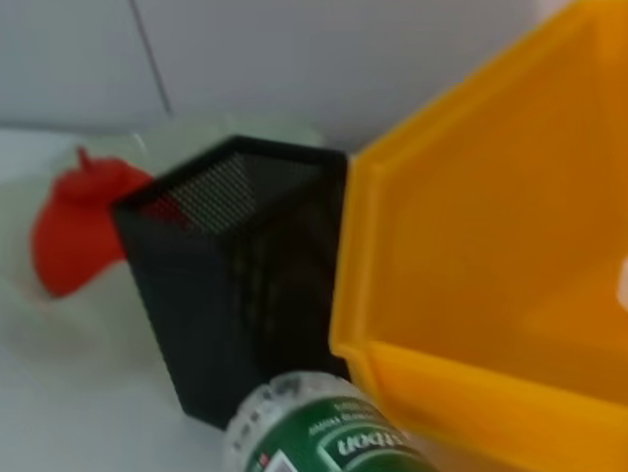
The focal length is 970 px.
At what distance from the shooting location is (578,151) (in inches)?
17.73

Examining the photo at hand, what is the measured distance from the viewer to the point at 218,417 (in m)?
0.43

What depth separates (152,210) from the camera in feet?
1.37

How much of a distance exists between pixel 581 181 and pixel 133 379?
0.781 ft

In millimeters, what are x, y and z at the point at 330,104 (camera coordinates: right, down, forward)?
(11, -92, 685)

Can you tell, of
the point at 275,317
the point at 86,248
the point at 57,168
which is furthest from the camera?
the point at 57,168

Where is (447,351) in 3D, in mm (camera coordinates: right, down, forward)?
(54, 47, 393)

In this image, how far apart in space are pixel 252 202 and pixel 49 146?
1.430ft

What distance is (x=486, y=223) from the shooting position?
401 mm

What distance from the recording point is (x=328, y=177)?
38.8cm

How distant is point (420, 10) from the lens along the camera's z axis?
0.60 m

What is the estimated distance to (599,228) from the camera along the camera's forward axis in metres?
0.47

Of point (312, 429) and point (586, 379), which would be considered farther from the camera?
point (586, 379)

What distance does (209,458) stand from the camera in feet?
1.37

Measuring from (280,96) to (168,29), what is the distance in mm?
104

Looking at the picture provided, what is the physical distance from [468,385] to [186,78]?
19.15 inches

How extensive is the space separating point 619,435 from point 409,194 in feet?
0.38

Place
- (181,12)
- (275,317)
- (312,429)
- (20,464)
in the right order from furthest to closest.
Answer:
(181,12) → (20,464) → (275,317) → (312,429)

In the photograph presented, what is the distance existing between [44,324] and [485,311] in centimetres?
27.1

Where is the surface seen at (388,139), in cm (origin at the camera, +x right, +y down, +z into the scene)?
(2.7, -3.5, 35.4)

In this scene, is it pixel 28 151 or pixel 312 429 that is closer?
pixel 312 429

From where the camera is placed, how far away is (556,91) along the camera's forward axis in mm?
429

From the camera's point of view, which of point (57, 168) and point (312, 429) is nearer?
point (312, 429)
